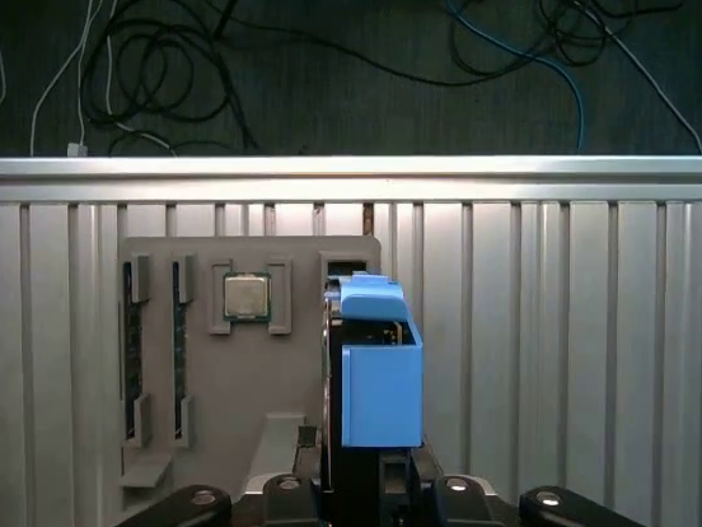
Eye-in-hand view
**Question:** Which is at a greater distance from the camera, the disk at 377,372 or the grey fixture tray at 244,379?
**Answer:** the grey fixture tray

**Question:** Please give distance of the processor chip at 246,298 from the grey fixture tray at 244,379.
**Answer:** about 7 centimeters

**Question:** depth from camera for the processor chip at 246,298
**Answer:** about 38 centimeters

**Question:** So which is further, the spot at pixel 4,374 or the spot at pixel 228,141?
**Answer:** the spot at pixel 228,141

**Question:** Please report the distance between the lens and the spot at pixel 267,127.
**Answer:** about 122 centimeters

